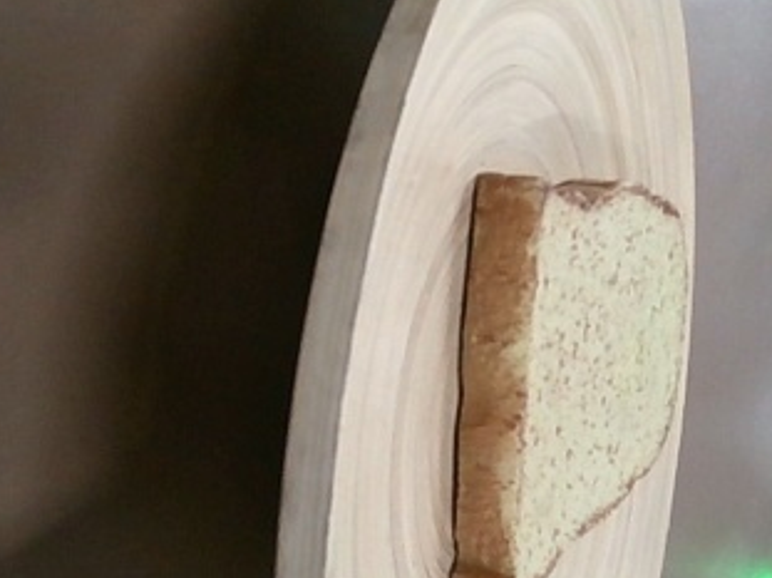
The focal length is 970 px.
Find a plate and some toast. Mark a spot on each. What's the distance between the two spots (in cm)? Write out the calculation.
Plate: at (532, 35), depth ~ 24.6 cm
Toast: at (582, 383), depth ~ 27.8 cm
Difference across the image ~ 9.3 cm
Depth difference = 27.8 - 24.6 = 3.2 cm
Distance = sqrt(difference across the image**2 + depth difference**2) = sqrt(9.3**2 + 3.2**2) = 9.8 cm
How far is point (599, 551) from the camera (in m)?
0.34
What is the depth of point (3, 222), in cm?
16.3
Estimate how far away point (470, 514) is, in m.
0.25
